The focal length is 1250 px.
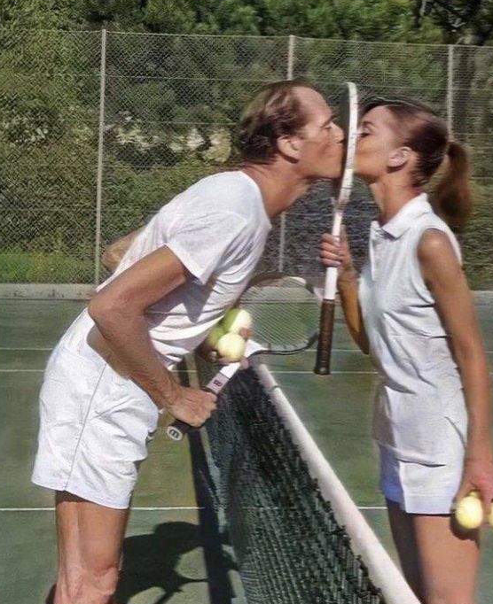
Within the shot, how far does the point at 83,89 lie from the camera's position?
11944 mm

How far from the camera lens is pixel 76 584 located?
2.63 meters

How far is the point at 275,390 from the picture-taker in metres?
3.73

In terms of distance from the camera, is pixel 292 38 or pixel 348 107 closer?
pixel 348 107

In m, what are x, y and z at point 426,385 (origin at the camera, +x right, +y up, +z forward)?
(0.37, -0.17, 2.54)

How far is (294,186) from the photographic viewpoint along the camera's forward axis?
252 cm

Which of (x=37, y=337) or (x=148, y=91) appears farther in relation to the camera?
(x=148, y=91)

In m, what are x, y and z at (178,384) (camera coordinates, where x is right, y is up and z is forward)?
(-0.14, -0.17, 2.59)

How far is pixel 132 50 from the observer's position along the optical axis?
460 inches

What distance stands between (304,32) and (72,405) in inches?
484

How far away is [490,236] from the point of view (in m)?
12.5

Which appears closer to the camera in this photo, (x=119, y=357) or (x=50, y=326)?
(x=119, y=357)

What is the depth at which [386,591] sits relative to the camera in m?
2.00

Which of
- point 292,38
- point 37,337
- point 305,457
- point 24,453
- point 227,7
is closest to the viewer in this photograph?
point 305,457

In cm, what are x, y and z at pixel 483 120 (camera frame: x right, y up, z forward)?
(232, 178, 1226)

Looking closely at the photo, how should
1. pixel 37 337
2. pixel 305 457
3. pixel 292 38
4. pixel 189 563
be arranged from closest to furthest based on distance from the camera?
pixel 305 457, pixel 189 563, pixel 37 337, pixel 292 38

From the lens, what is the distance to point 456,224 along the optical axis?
2804 millimetres

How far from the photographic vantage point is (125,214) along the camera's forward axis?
1200 cm

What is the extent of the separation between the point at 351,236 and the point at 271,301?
311 inches

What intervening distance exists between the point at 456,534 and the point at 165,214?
878 millimetres

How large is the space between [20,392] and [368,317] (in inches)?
197

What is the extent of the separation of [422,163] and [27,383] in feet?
17.5

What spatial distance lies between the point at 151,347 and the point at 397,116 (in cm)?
72
